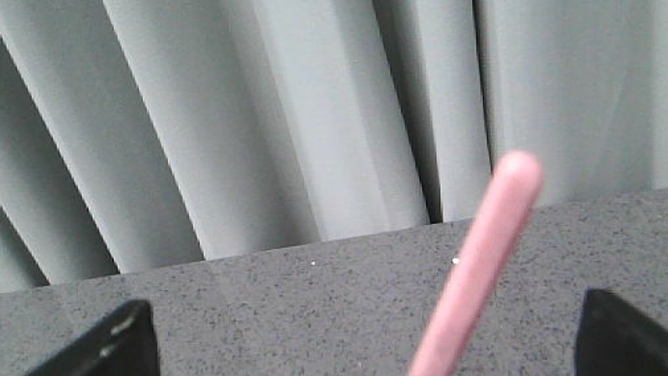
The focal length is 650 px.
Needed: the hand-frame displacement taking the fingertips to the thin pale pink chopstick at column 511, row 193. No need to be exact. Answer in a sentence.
It's 1 inch to the right, 1 inch up and 0 inches forward.
